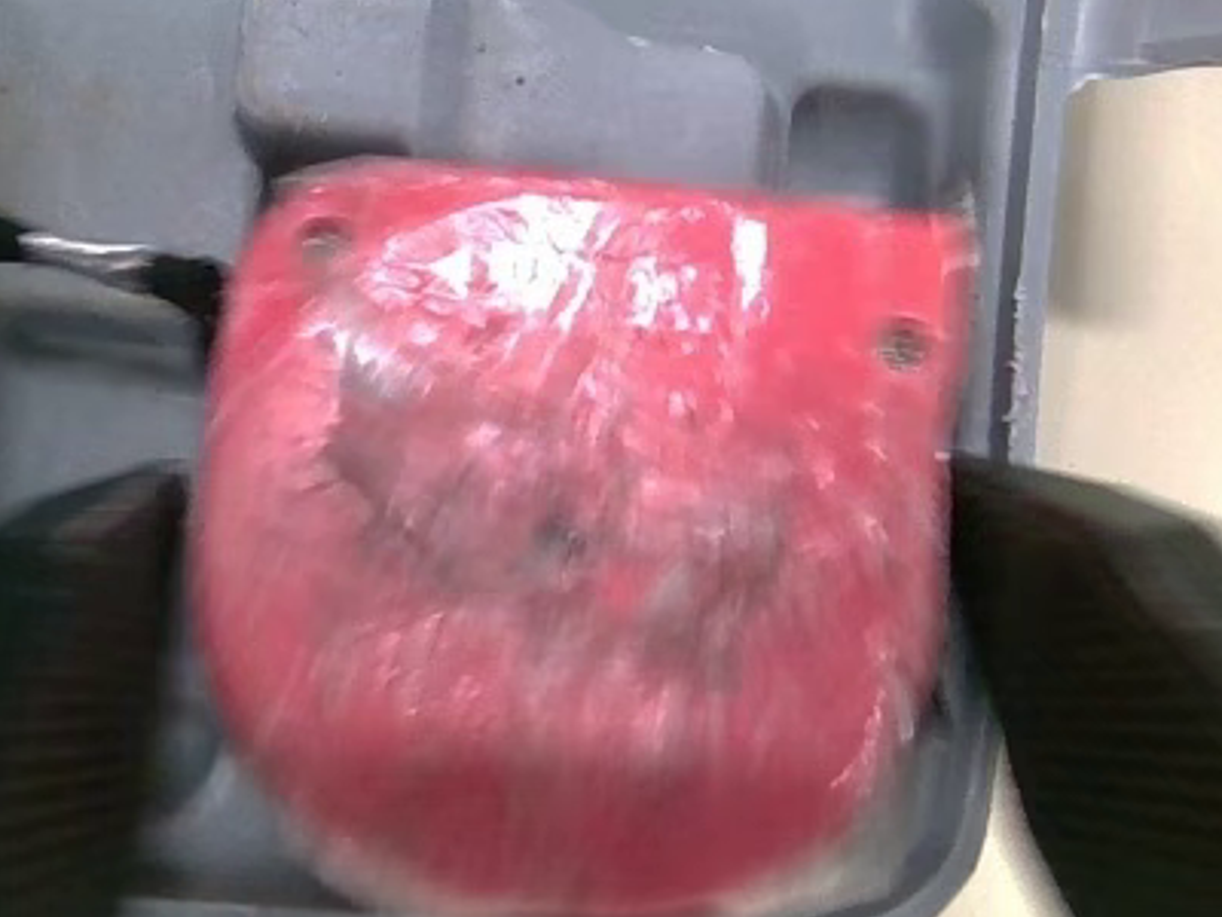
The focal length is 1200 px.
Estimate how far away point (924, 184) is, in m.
0.112
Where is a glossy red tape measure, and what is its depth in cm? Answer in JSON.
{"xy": [566, 551], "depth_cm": 8.6}
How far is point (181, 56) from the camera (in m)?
0.107
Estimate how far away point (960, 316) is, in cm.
9.2
